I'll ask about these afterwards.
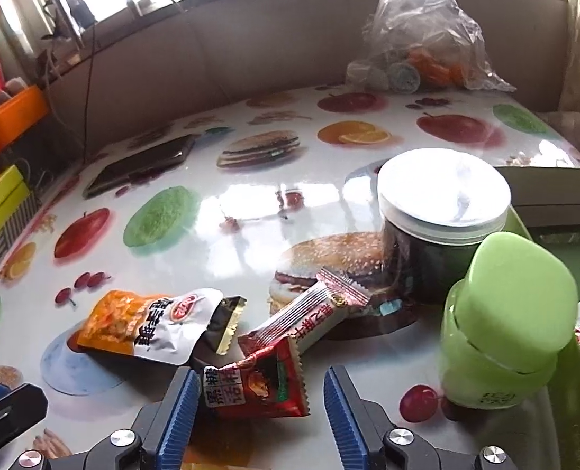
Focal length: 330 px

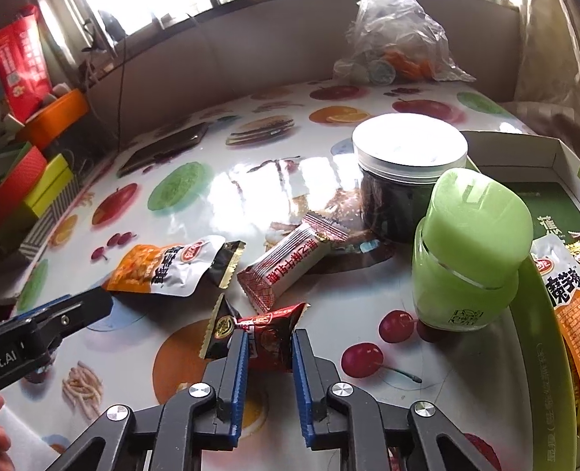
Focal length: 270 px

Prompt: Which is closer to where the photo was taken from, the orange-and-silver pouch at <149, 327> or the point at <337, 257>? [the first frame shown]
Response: The orange-and-silver pouch at <149, 327>, it seems.

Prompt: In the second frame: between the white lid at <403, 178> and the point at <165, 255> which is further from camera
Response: I'd go with the point at <165, 255>.

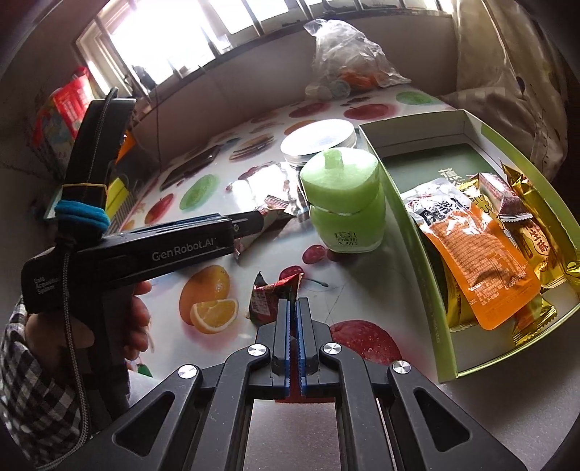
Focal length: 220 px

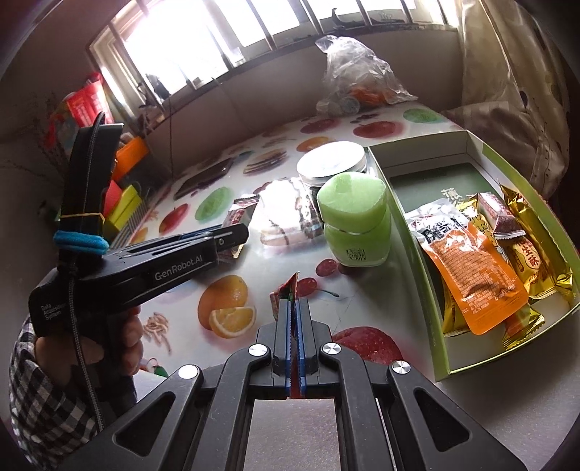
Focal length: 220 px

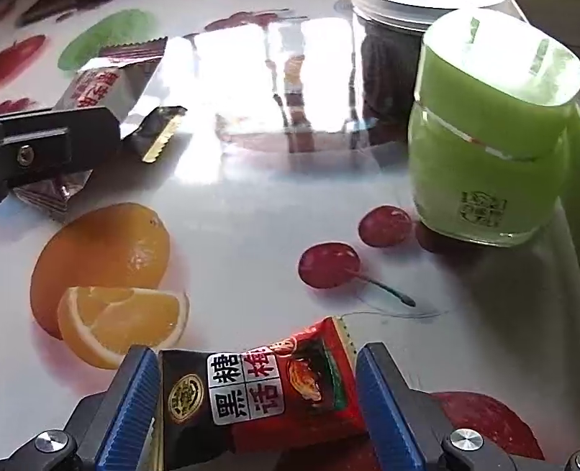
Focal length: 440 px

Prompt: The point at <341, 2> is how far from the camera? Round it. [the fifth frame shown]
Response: About 27 centimeters from the camera.

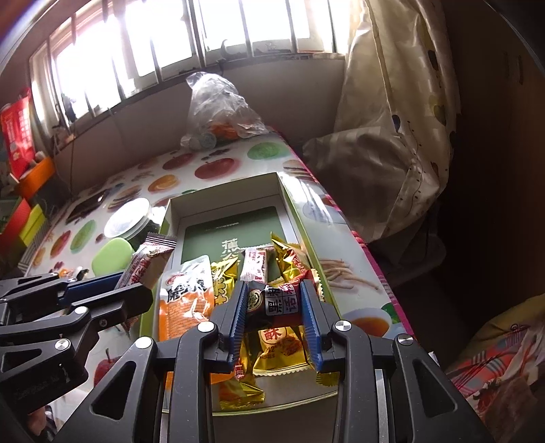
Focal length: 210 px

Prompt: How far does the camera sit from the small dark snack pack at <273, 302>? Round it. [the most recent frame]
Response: It's roughly 11 centimeters from the lens.

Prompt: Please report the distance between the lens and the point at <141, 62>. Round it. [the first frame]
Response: About 51 centimeters.

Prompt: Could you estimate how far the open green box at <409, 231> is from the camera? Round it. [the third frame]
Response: Its depth is about 13 centimeters.

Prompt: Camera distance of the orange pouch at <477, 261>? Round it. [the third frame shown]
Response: I'd estimate 9 centimeters.

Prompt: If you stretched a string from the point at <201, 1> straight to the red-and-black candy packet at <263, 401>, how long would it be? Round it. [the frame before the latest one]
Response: Around 31 centimeters, point to point.

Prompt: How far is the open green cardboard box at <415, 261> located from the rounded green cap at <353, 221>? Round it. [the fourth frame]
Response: 5 centimeters or so.

